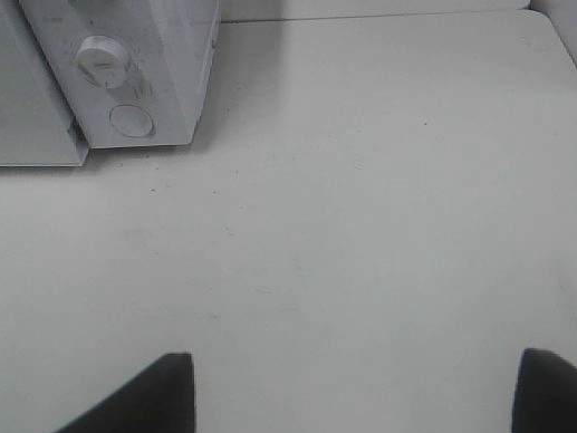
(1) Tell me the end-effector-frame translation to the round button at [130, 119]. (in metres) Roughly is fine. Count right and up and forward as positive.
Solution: (-0.19, 0.00, 0.40)
